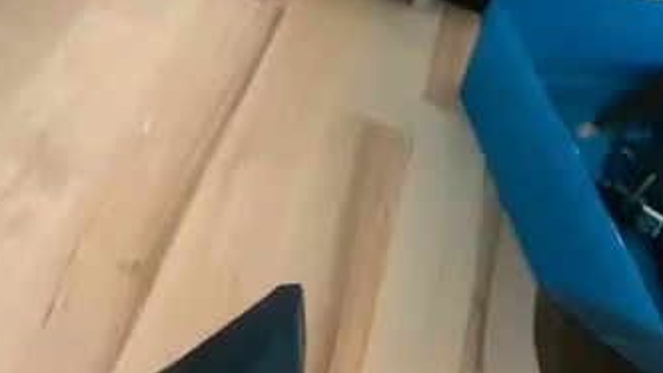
**Question:** Checking: how far is the spot at pixel [414, 224] from my camera right now (cm)?
**Answer:** It's roughly 31.9 cm from the lens.

**Question:** How far does the spot at pixel [598, 250] sit from the spot at pixel [414, 224] (cm)?
**Answer:** Around 8.7 cm, point to point.

**Question:** Calculate the distance from the spot at pixel [278, 346] to the spot at pixel [368, 314]. (Unit: cm)
**Answer:** 20.6 cm

**Question:** What's the distance to the spot at pixel [278, 346] from the camera position (cm)?
**Answer:** I'd say 8.2 cm.

